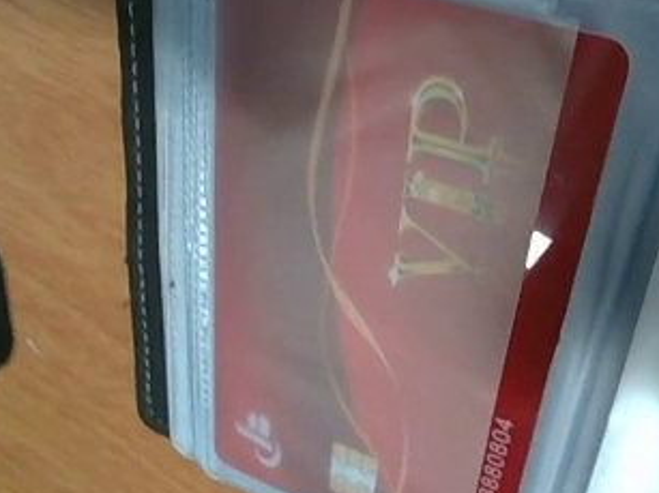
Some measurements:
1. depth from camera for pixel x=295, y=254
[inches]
Approximately 4.9 inches
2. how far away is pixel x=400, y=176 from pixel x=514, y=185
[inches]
Approximately 0.6 inches
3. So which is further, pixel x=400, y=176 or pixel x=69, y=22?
Pixel x=69, y=22
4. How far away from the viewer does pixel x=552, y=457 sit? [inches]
Approximately 4.5 inches
